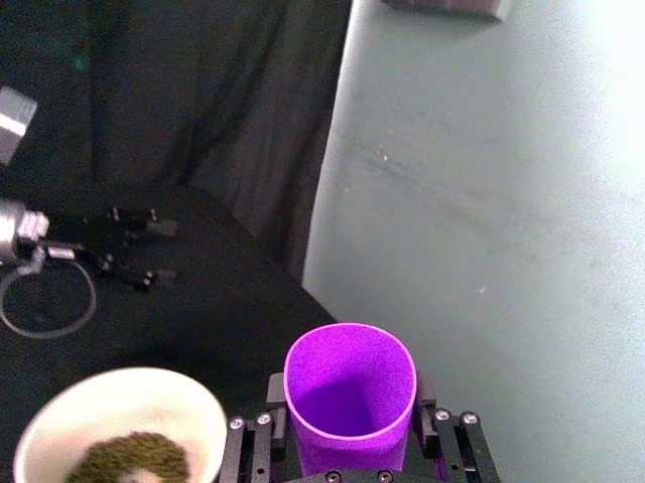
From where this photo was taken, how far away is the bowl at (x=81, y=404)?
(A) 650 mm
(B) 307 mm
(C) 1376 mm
B
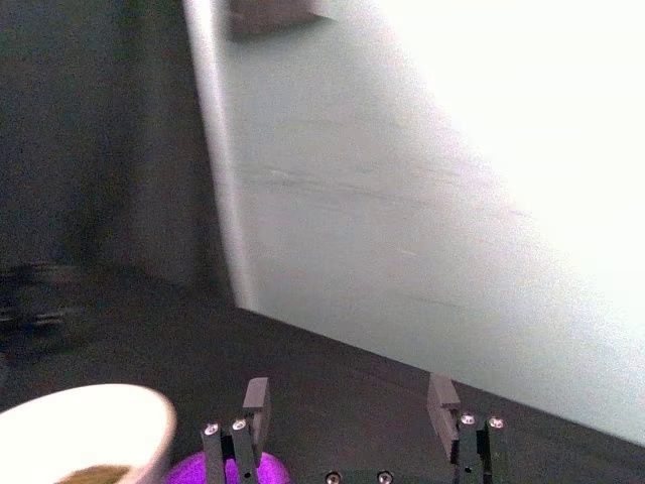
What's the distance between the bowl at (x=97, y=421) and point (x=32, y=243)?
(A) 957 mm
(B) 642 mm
B
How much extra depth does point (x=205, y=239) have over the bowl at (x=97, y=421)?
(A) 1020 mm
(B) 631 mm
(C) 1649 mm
B
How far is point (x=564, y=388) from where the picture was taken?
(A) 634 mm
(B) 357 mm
A
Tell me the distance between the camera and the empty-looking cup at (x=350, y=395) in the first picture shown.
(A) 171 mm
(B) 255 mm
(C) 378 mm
A
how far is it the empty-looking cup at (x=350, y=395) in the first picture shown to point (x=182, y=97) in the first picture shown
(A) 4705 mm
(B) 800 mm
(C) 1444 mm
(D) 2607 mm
B
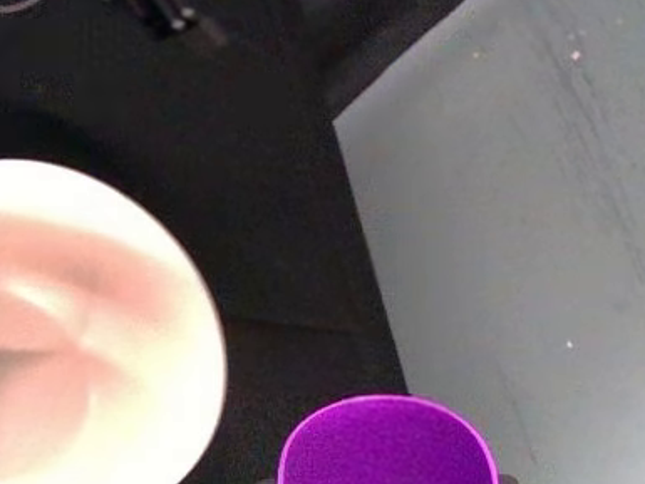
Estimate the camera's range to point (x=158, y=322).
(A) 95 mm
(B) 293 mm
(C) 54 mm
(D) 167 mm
B
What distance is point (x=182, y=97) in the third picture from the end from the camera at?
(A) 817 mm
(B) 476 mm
A
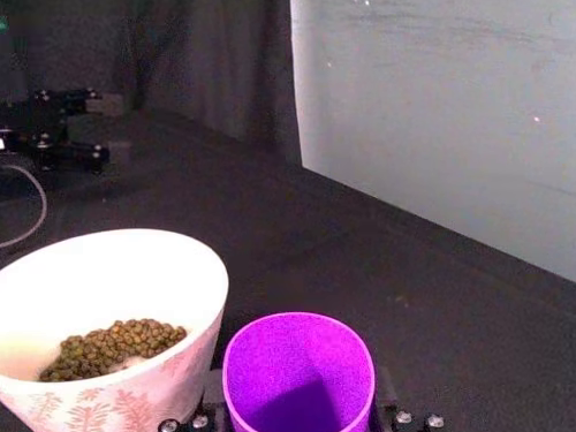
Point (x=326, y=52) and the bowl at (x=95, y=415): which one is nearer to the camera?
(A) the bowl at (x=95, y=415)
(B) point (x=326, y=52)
A
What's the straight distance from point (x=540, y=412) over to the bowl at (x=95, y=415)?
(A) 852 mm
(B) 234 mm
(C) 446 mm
B
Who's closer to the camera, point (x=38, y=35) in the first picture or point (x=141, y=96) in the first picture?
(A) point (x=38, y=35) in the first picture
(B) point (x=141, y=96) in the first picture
A
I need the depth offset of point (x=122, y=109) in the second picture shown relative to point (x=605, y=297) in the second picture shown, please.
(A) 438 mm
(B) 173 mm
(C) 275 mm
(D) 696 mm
C
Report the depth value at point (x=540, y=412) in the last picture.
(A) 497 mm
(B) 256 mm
B
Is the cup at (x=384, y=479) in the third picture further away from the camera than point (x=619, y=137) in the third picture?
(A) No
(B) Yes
A
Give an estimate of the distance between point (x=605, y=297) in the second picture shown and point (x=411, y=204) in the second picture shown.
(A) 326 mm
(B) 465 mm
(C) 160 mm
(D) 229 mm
A
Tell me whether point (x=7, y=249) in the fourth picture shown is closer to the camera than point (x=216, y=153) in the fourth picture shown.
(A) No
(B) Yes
B
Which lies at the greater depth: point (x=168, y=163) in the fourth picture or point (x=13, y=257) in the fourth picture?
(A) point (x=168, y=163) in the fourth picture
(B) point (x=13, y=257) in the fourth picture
A
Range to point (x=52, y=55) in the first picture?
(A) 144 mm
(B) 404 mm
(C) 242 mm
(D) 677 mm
D
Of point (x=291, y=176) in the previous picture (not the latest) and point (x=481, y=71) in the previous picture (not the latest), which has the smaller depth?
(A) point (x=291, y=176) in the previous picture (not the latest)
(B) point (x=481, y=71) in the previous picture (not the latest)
A
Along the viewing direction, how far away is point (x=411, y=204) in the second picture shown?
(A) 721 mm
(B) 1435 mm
A
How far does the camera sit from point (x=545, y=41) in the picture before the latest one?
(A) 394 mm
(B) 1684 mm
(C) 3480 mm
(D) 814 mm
D
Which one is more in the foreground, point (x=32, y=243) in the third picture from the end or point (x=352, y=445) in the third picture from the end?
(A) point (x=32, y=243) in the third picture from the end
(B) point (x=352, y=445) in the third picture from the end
B
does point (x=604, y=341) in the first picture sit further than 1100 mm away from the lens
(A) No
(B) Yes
A
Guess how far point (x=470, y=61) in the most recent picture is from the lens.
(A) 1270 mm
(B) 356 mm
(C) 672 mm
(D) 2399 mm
C
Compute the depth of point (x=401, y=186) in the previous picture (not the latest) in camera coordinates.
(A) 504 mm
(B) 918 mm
B
